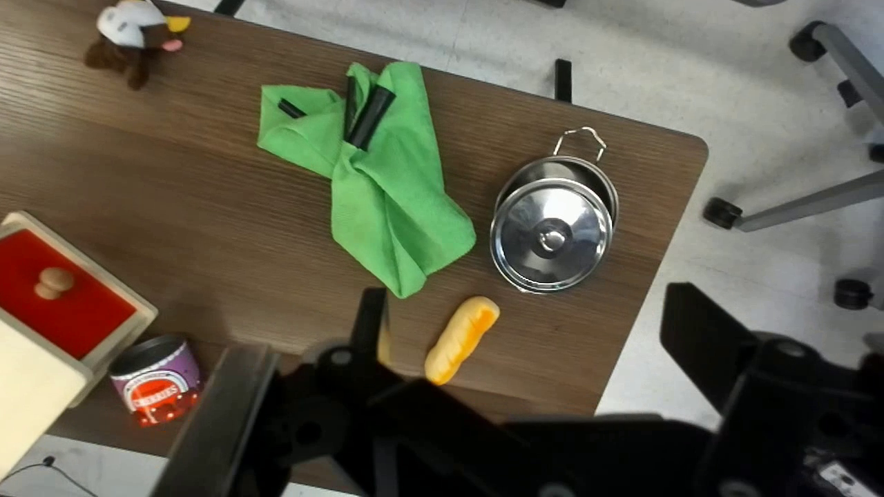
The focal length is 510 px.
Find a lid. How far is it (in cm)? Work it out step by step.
Pixel: (550, 225)
Edges: (506, 278), (592, 191)
Size in the image = √((592 - 506)² + (278 - 191)²) = 122 px
True size ≈ 9.9 cm
Distance from the camera = focal length × true size / size in the image = 510 × 9.9 / 122 = 41.4 cm
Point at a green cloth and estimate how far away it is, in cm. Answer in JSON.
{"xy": [400, 226], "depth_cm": 42.1}
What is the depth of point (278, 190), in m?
0.43
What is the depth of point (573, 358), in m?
0.48
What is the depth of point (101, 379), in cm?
49.9
